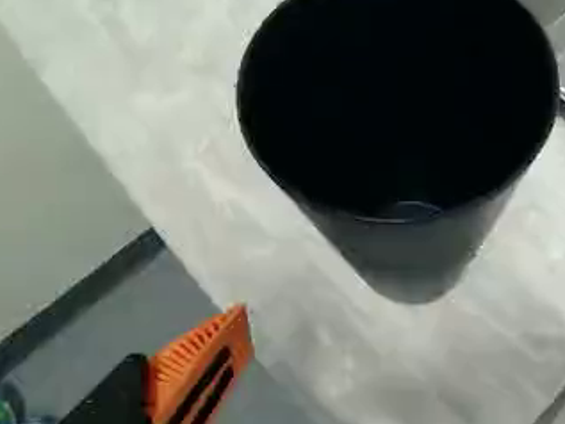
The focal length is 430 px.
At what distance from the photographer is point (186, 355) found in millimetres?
156

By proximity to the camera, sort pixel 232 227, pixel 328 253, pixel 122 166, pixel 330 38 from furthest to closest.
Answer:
pixel 122 166 → pixel 232 227 → pixel 328 253 → pixel 330 38

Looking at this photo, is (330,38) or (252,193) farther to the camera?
(252,193)

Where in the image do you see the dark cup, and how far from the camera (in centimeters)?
[407, 239], 11.2 centimeters

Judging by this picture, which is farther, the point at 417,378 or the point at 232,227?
the point at 232,227

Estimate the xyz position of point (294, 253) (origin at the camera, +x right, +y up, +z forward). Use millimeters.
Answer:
(9, -29, 295)

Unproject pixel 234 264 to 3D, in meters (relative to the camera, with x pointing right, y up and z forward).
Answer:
(-0.030, -0.036, 0.307)

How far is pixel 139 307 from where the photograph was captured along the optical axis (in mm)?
1252

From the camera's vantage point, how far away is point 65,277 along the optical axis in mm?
1267

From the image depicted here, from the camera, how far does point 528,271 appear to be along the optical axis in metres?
0.238

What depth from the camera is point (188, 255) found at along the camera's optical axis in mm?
317

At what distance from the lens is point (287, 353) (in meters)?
0.274

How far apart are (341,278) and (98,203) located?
0.975 m

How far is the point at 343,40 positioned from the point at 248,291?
189 mm

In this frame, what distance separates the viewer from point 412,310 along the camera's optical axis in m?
0.254

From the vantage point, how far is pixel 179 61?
38.4 centimetres

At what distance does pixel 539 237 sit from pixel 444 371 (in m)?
0.105

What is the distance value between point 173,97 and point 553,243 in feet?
0.997
